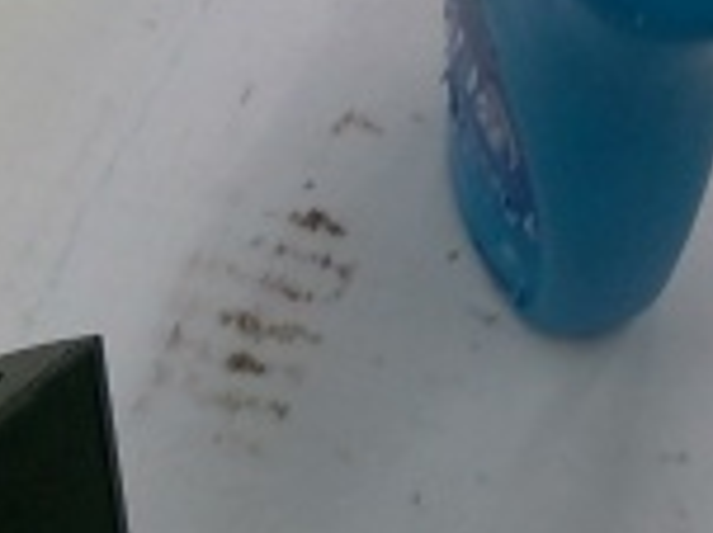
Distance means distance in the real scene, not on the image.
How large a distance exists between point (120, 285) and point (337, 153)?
0.235ft

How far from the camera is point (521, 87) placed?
0.189m

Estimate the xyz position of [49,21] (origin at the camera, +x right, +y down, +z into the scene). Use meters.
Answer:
(-0.091, -0.074, 0.336)

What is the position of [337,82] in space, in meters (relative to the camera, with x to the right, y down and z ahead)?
(-0.004, -0.055, 0.317)

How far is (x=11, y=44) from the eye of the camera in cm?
33.3

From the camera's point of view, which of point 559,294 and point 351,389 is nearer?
point 559,294

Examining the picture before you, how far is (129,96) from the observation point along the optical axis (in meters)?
0.322

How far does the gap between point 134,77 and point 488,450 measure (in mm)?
155

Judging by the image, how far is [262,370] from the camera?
0.284 m

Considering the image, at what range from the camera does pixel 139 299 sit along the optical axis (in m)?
0.296

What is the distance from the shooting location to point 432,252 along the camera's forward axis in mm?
293

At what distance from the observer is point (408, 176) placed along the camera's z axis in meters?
0.302

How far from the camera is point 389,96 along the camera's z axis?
31.3cm

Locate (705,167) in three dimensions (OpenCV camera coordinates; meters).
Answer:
(0.072, -0.021, 0.205)

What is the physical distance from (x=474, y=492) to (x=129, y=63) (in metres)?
0.166

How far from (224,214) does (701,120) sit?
0.154 metres

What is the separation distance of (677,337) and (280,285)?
11.1 centimetres

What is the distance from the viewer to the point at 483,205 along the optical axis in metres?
0.257

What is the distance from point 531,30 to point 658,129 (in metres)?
0.032
